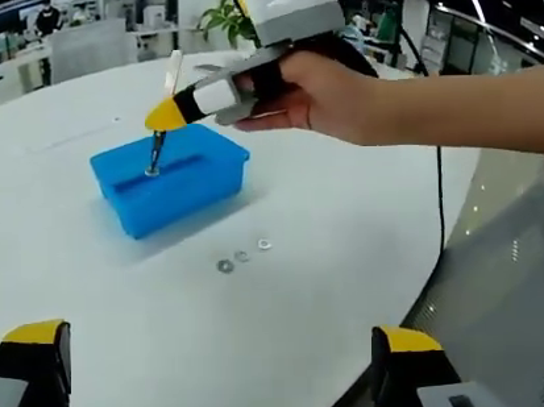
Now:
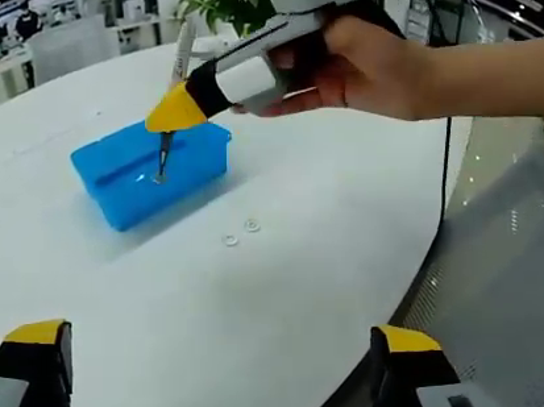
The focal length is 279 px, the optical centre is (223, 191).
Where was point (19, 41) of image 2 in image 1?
[38, 36]
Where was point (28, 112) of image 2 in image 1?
[43, 110]
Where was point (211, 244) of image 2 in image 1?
[223, 258]
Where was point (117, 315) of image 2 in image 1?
[128, 320]
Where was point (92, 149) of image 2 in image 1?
[113, 155]
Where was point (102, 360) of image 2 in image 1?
[109, 362]
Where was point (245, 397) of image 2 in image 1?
[248, 405]
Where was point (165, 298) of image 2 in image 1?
[176, 307]
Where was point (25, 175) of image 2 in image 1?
[40, 173]
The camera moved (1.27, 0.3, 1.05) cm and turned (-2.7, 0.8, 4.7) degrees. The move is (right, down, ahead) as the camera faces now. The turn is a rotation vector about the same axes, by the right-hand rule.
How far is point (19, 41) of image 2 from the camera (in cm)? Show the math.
Same point in image 1: (38, 36)
Lens distortion: too large to triangulate
Depth by eye ≈ 338.7 cm
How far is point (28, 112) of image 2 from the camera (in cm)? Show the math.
Same point in image 1: (43, 110)
Lens distortion: too large to triangulate
Depth by eye ≈ 61.3 cm
